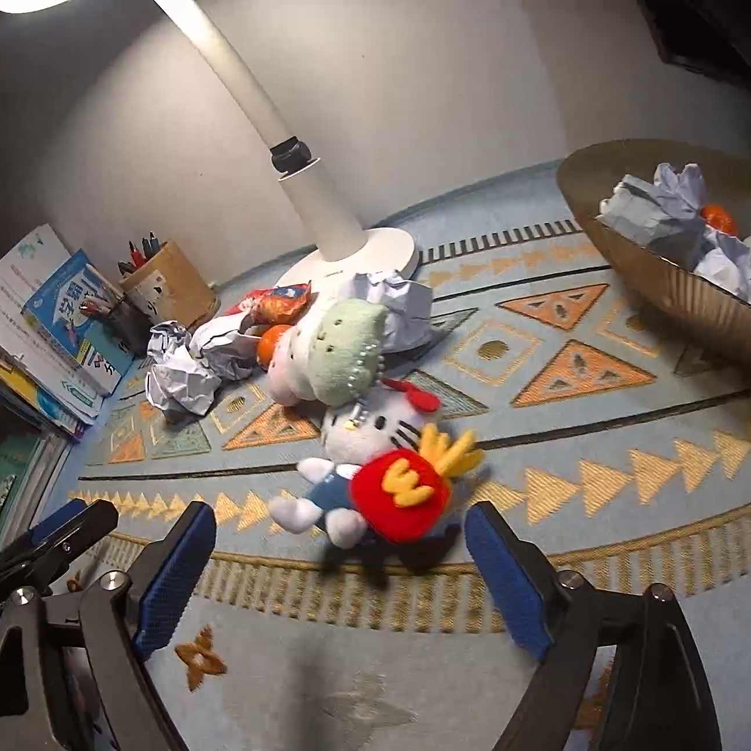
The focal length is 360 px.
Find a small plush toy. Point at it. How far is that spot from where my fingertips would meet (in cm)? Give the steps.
Where the fingertips would meet: at (341, 506), depth ≈ 12.9 cm
Small plush toy: at (390, 418), depth ≈ 15.6 cm
Ahead = object depth − fingertip depth = 15.6 − 12.9 = 2.7 cm
Right of the fingertips ≈ 2.2 cm
Down from the fingertips ≈ -3.2 cm
Total distance = √(ahead² + right² + down²) = √(2.7² + 2.2² + (-3.2)²) = 4.7 cm
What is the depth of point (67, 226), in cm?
40.1
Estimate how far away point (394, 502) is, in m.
0.135
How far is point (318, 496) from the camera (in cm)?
15.5
